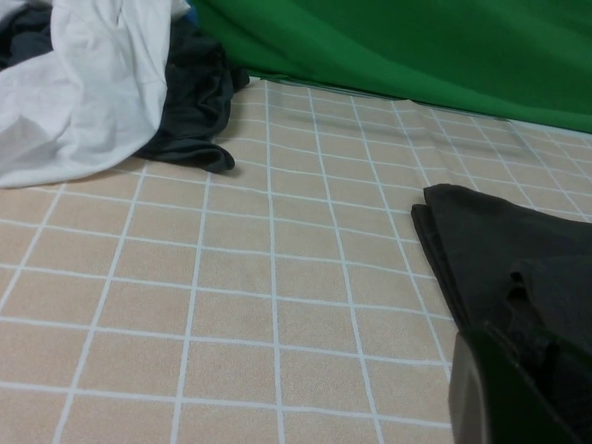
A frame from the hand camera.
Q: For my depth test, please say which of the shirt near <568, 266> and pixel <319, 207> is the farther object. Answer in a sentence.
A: Between the shirt near <568, 266> and pixel <319, 207>, the greater distance from the camera belongs to pixel <319, 207>.
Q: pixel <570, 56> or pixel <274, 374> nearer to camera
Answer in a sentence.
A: Checking pixel <570, 56> against pixel <274, 374>, the one with less depth is pixel <274, 374>.
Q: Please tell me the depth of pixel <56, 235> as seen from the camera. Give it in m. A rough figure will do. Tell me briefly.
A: Along the camera's viewing axis, pixel <56, 235> is 0.34 metres out.
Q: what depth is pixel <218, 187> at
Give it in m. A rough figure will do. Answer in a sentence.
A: Seen from the camera, pixel <218, 187> lies at a depth of 0.42 metres.
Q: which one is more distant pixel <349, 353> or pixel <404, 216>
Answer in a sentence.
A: Seen from the camera, of pixel <349, 353> and pixel <404, 216> the further one is pixel <404, 216>.
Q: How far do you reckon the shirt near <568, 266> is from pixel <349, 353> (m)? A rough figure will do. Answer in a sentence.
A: A straight line from the shirt near <568, 266> to pixel <349, 353> would be 0.16 metres long.
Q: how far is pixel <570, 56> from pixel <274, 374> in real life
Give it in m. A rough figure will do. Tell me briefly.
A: Between pixel <274, 374> and pixel <570, 56>, the distance is 0.55 metres.
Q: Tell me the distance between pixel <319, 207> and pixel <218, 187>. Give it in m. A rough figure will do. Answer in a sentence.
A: Measured point to point, pixel <319, 207> and pixel <218, 187> are 0.08 metres apart.
